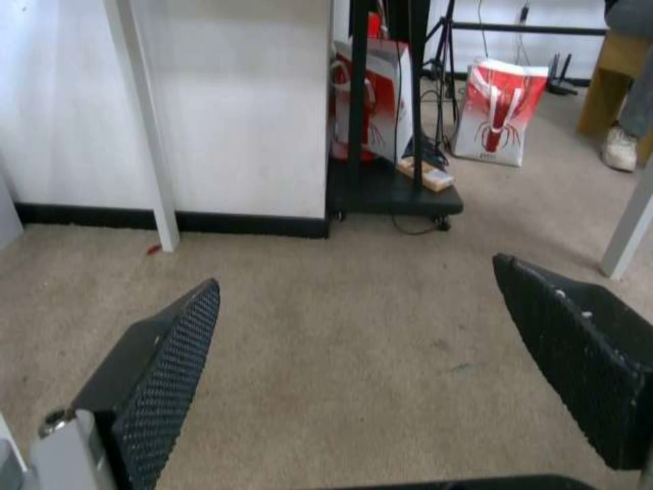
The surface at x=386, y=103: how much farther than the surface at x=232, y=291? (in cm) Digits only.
19.6

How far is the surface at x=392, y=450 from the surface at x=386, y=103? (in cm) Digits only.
74.6

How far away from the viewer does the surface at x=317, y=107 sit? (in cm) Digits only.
84.1

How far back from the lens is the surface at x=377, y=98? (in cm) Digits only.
101.5

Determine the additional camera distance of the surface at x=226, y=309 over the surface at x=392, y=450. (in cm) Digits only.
21.9

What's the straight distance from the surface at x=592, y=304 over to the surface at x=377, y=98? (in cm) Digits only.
100.5

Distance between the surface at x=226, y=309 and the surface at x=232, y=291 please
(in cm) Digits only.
5.0

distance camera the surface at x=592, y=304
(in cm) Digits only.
8.2

